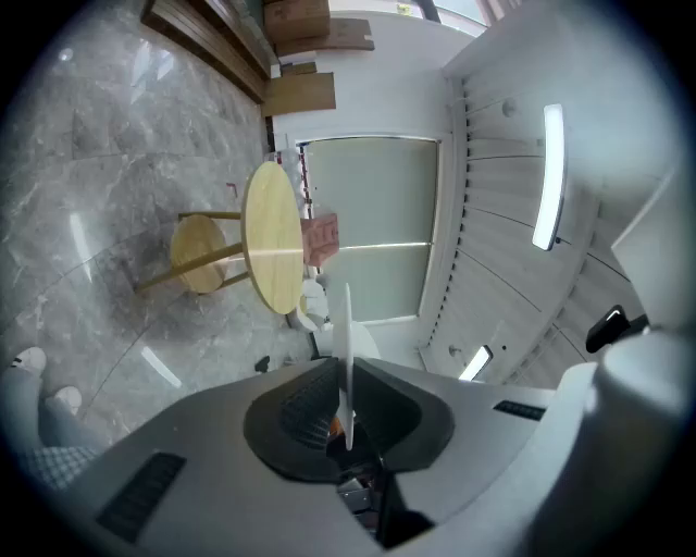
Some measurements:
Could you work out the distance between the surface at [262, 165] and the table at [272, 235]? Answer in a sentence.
Between the surface at [262, 165] and the table at [272, 235], the distance is 21 centimeters.
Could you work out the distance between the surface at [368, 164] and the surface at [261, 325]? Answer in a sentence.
Between the surface at [368, 164] and the surface at [261, 325], the distance is 253 centimeters.
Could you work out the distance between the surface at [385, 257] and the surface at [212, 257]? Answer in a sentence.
Between the surface at [385, 257] and the surface at [212, 257], the distance is 260 centimeters.
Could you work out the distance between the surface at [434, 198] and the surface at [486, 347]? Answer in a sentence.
Between the surface at [434, 198] and the surface at [486, 347], the distance is 228 centimeters.
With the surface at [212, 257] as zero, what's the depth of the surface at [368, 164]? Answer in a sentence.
The difference in camera distance, the surface at [368, 164] minus the surface at [212, 257], is 163 centimeters.
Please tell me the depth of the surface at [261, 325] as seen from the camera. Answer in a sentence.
In camera coordinates, the surface at [261, 325] has a depth of 158 centimeters.
